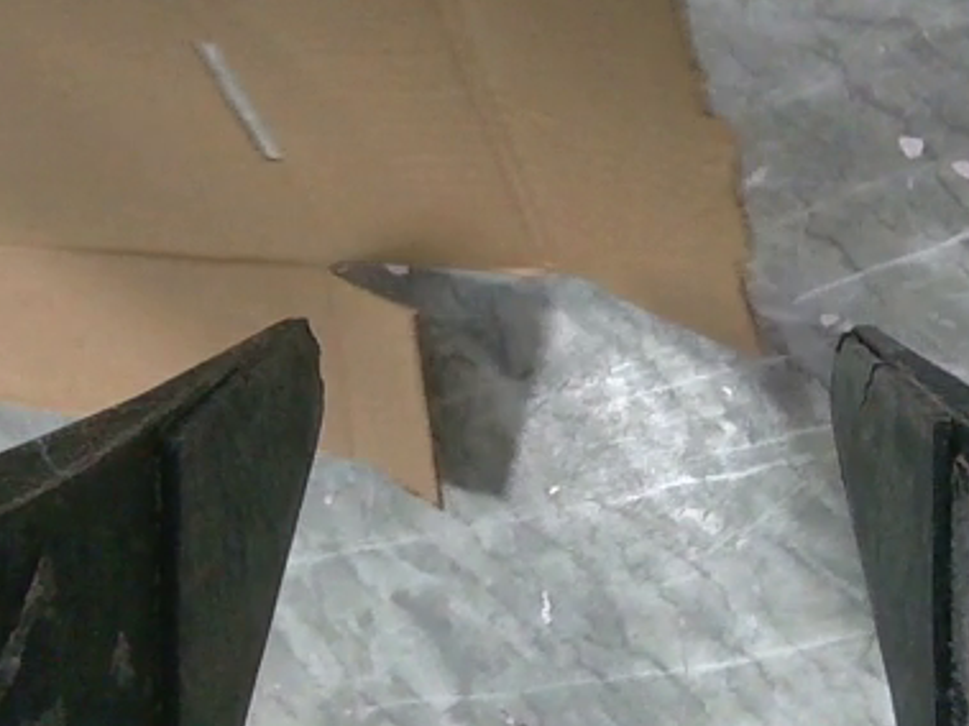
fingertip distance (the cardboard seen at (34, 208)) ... 0.17 m
